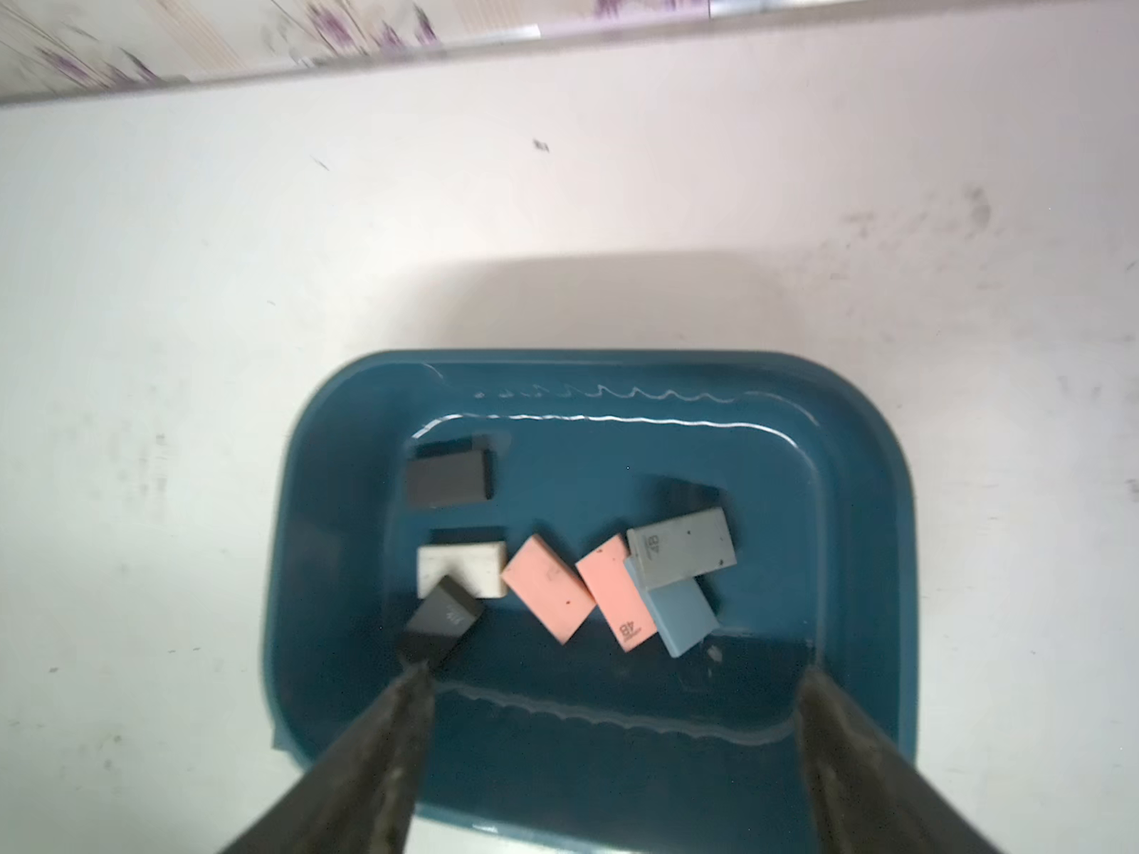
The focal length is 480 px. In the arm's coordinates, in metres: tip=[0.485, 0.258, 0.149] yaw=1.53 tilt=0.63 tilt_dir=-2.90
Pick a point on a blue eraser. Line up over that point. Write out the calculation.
Blue eraser: pixel (678, 606)
Going straight down, the gripper lands at: (660, 590)
Gap right in the image ≈ 0.008 m
Gap up in the image ≈ -0.007 m
Image right, in the arm's axes = (cos(yaw), sin(yaw)) = (cos(1.53), sin(1.53)) = (0.041, 0.999)
Image up, in the arm's axes = (-sin(yaw), cos(yaw)) = (-0.999, 0.041)
Move = gap right × image right + gap up × image up = 0.008 × (0.041, 0.999) + (-0.007) × (-0.999, 0.041) = (0.007, 0.008) m
New position = tip + move = (0.485, 0.258) + (0.007, 0.008) = (0.492, 0.266) m
Length of the move = √(0.007² + 0.008²) = 0.011 m
Already lined up (within 0.02 m)? 0.011 < 0.02, so yes
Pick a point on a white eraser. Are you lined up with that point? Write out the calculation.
White eraser: pixel (474, 561)
Going straight down, the gripper lands at: (660, 590)
Gap right in the image ≈ -0.093 m
Gap up in the image ≈ 0.007 m
Image right, in the arm's axes = (cos(yaw), sin(yaw)) = (cos(1.53), sin(1.53)) = (0.041, 0.999)
Image up, in the arm's axes = (-sin(yaw), cos(yaw)) = (-0.999, 0.041)
Move = gap right × image right + gap up × image up = -0.093 × (0.041, 0.999) + 0.007 × (-0.999, 0.041) = (-0.011, -0.093) m
New position = tip + move = (0.485, 0.258) + (-0.011, -0.093) = (0.474, 0.165) m
Length of the move = √((-0.011)² + (-0.093)²) = 0.094 m
Lined up (within 0.02 m)? 0.094 ≥ 0.02, so no
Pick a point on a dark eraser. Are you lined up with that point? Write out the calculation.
Dark eraser: pixel (445, 482)
Going straight down, the gripper lands at: (660, 590)
Gap right in the image ≈ -0.111 m
Gap up in the image ≈ 0.044 m
Image right, in the arm's axes = (cos(yaw), sin(yaw)) = (cos(1.53), sin(1.53)) = (0.041, 0.999)
Image up, in the arm's axes = (-sin(yaw), cos(yaw)) = (-0.999, 0.041)
Move = gap right × image right + gap up × image up = -0.111 × (0.041, 0.999) + 0.044 × (-0.999, 0.041) = (-0.049, -0.109) m
New position = tip + move = (0.485, 0.258) + (-0.049, -0.109) = (0.436, 0.149) m
Length of the move = √((-0.049)² + (-0.109)²) = 0.120 m
Lined up (within 0.02 m)? 0.120 ≥ 0.02, so no
